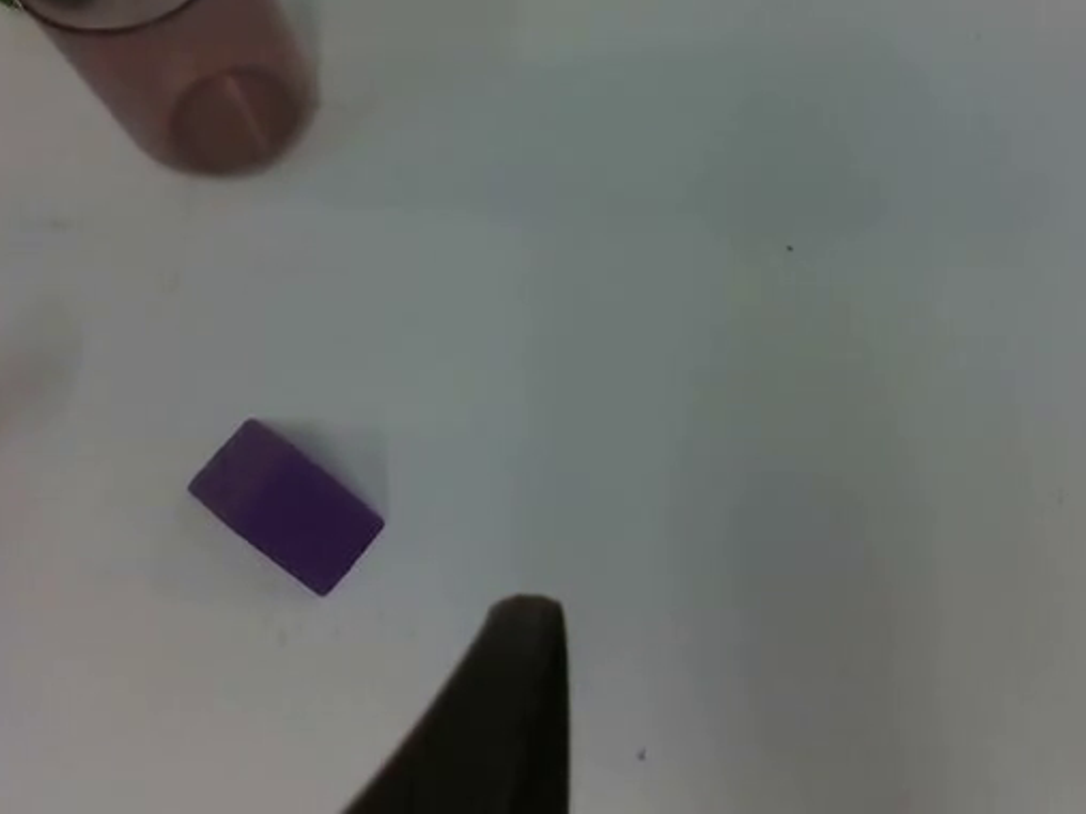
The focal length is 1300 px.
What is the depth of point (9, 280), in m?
0.44
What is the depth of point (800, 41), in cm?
46.8
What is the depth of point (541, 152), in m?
0.46
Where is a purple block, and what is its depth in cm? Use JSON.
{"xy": [261, 483], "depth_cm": 37.7}
